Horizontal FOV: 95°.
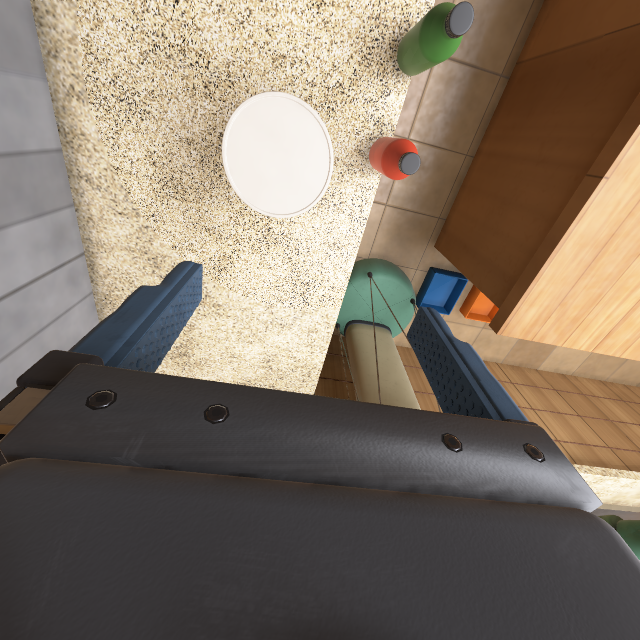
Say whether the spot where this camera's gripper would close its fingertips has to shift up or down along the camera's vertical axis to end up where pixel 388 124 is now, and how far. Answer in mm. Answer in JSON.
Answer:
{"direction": "up", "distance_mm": 423}

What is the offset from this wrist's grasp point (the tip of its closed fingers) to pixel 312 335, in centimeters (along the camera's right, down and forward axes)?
(-2.1, 6.0, 80.3)

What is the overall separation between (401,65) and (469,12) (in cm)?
20.3

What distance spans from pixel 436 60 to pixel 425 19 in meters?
0.055

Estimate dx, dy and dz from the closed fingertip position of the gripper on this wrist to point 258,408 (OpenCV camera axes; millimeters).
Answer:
(-9, 27, -92)

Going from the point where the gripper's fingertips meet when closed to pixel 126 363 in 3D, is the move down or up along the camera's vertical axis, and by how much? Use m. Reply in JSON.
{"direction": "down", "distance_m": 0.021}

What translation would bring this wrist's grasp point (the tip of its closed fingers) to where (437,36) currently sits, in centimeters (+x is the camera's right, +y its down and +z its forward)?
(18.0, -41.6, 28.6)

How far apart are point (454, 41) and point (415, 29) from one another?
84mm

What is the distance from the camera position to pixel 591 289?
96.9 centimetres

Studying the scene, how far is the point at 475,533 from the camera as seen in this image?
1.90 inches

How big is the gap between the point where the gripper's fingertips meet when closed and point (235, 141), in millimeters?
444

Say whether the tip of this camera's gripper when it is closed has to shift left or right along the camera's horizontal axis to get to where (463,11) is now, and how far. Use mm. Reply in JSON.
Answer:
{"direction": "right", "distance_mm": 197}

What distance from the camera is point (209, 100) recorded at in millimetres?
615

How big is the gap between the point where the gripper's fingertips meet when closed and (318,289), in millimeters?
717

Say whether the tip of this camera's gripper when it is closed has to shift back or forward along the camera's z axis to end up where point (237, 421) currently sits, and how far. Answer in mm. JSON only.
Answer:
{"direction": "back", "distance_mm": 96}

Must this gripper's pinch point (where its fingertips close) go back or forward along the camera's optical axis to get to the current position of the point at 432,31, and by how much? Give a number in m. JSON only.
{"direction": "forward", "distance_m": 0.289}

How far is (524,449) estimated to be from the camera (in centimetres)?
6.7

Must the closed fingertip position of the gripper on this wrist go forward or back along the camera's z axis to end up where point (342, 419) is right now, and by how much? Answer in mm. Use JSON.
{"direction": "back", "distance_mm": 89}

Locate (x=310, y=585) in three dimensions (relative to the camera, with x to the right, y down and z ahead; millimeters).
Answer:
(-1, 34, 38)

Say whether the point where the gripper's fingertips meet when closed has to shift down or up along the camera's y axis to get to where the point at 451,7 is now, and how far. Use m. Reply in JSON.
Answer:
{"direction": "up", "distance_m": 0.447}
